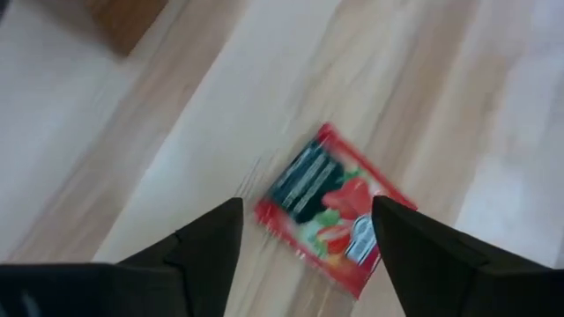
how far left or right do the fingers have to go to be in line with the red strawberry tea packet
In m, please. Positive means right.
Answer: 0.006
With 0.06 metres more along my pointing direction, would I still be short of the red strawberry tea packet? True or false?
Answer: false
